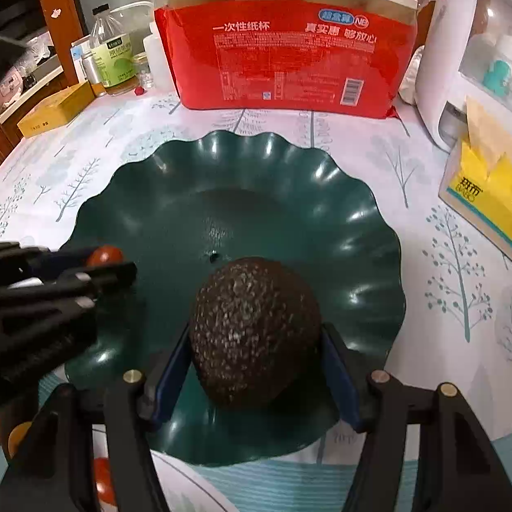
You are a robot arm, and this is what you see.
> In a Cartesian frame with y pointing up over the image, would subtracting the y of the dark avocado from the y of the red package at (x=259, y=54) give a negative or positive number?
positive
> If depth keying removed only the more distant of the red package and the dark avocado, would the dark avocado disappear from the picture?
no
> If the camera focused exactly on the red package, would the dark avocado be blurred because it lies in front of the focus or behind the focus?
in front of the focus
